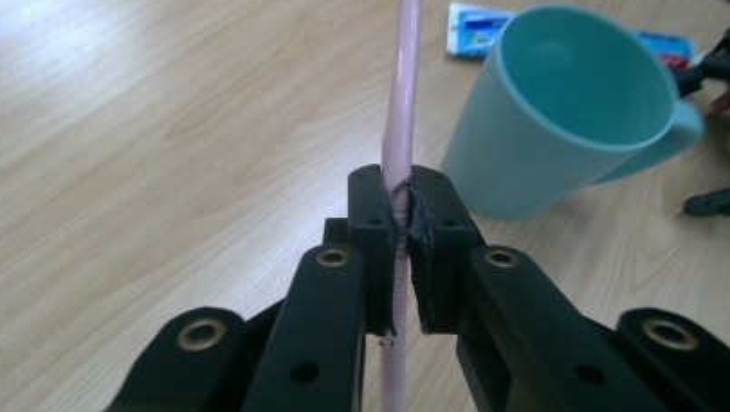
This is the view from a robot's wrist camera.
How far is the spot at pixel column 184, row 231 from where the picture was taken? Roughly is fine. 22 centimetres.
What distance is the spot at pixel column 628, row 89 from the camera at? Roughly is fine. 20 centimetres.
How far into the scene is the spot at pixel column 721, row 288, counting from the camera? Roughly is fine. 25 centimetres.
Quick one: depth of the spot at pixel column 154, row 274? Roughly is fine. 21 centimetres.
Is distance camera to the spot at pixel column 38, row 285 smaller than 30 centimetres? Yes.
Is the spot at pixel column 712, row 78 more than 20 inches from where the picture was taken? No.
